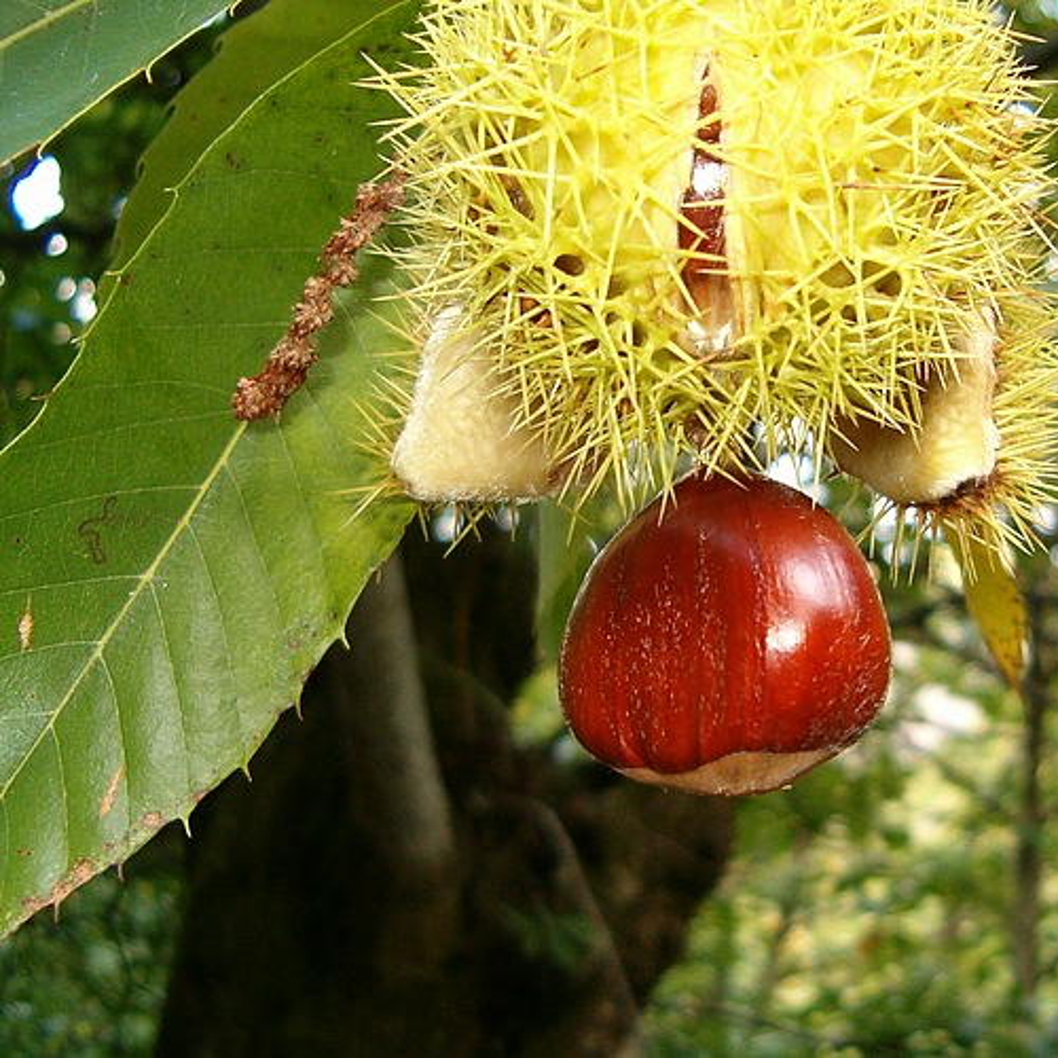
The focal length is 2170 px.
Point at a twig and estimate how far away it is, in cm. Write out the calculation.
Pixel: (318, 303)
Edge pixels: (248, 422), (394, 170)
Size in the image = √((394 - 248)² + (422 - 170)²) = 291 px
True size ≈ 2.7 cm
Depth = focal length · true size / size in the image = 2170 · 2.7 / 291 = 20.1 cm
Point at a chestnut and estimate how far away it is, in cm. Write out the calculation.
Pixel: (724, 642)
Edge pixels: (576, 731), (860, 557)
Size in the image = √((860 - 576)² + (731 - 557)²) = 333 px
True size ≈ 2.9 cm
Depth = focal length · true size / size in the image = 2170 · 2.9 / 333 = 18.9 cm
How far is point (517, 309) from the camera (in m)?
0.175
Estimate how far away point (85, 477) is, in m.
0.202
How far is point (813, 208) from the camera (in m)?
0.172
